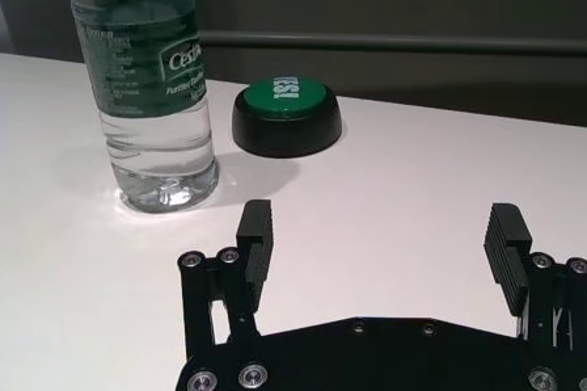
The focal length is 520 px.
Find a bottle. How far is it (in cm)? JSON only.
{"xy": [142, 54], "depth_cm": 26.1}
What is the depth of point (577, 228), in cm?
30.1
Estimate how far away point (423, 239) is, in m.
0.292
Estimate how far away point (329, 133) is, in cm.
38.1
